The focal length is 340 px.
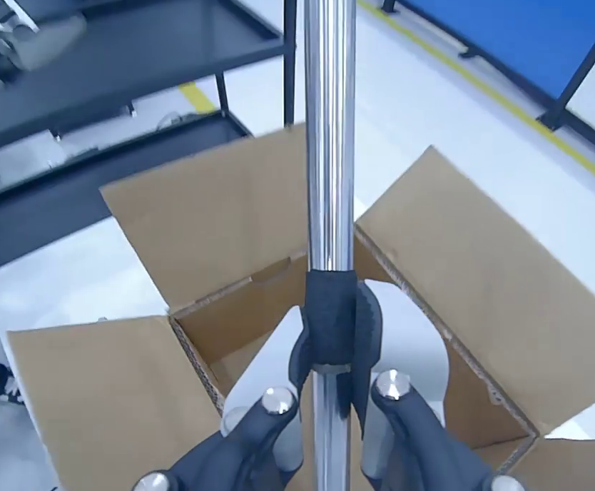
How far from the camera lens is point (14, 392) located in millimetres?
933

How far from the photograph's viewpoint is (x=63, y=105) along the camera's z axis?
0.60m

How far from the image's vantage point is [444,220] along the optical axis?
34.7 cm

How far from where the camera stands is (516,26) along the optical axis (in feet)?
6.08

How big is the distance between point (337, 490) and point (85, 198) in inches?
38.02

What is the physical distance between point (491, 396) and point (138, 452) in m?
0.31

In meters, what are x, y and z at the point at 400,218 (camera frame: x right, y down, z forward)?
(0.109, -0.025, 0.372)

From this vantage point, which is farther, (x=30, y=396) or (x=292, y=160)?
(x=292, y=160)

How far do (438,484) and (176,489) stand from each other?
5.1 cm

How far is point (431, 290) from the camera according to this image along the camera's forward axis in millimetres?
341

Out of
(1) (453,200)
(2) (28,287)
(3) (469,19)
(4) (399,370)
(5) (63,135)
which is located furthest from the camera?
(3) (469,19)

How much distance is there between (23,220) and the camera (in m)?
0.86

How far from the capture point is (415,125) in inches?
69.39

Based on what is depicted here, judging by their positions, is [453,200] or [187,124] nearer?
[453,200]

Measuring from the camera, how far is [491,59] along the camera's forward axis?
6.680 ft

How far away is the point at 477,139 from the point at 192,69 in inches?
61.11

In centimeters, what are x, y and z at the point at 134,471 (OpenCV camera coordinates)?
(-11.3, 15.4, 23.0)

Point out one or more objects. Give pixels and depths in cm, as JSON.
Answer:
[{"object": "polished metal rod", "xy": [329, 95], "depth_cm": 11.0}]
